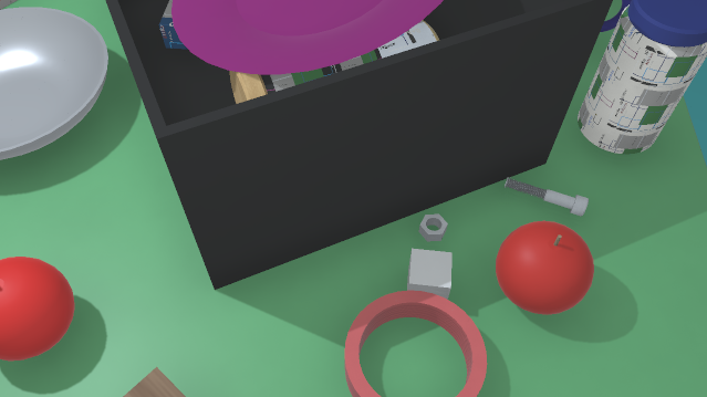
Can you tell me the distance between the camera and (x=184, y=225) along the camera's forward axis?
1.633 feet

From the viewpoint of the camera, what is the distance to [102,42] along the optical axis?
0.565 m

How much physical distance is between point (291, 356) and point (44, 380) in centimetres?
17.2

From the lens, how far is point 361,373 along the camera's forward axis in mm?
400

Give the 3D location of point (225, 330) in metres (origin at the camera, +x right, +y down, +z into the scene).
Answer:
(-0.094, 0.096, 0.443)

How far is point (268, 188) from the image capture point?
0.398 m

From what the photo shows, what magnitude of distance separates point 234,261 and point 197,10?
0.198 metres

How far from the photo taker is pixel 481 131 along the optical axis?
0.456m

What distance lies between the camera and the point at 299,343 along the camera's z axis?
43.7 centimetres

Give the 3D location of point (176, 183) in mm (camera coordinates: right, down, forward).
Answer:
(-103, -9, 357)

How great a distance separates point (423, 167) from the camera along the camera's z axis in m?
0.459

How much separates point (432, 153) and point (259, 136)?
0.473 ft

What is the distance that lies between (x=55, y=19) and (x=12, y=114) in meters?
0.104

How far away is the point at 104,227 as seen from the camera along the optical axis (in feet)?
1.627
